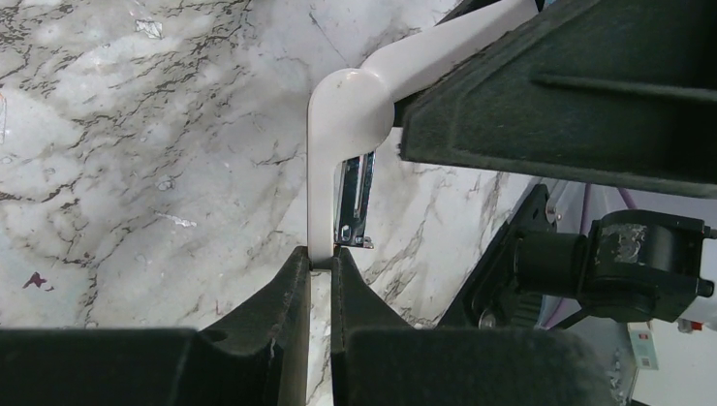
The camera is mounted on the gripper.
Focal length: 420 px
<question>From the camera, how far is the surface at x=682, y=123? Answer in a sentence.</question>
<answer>It's about 4.3 inches away.</answer>
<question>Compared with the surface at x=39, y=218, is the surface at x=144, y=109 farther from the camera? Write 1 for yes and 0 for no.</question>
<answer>1</answer>
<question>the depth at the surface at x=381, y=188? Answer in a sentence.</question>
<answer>I'd say 11.6 inches.</answer>
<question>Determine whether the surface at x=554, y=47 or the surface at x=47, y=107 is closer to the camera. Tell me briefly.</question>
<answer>Should be the surface at x=554, y=47.</answer>
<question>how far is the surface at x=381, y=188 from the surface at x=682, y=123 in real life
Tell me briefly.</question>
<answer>About 7.8 inches.</answer>
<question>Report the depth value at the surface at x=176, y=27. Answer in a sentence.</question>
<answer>Its depth is about 7.5 inches.</answer>
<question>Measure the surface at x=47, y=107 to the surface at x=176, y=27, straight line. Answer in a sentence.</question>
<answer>That's roughly 2.6 inches.</answer>
